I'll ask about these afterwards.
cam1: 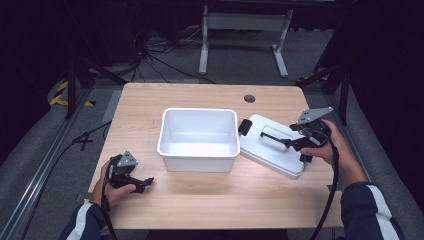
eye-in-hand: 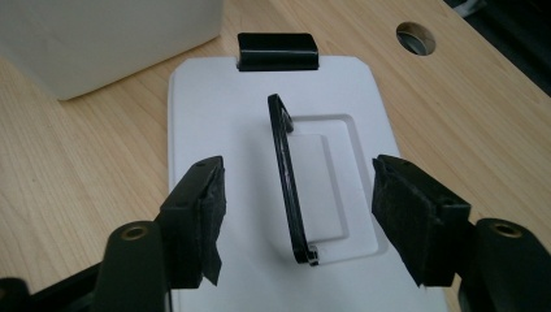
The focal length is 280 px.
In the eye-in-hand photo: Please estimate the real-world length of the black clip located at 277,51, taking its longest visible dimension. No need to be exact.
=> approx. 7 centimeters
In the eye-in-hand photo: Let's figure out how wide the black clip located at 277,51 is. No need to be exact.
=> approx. 3 centimeters
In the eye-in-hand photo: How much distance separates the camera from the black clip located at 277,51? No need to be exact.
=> approx. 23 centimeters
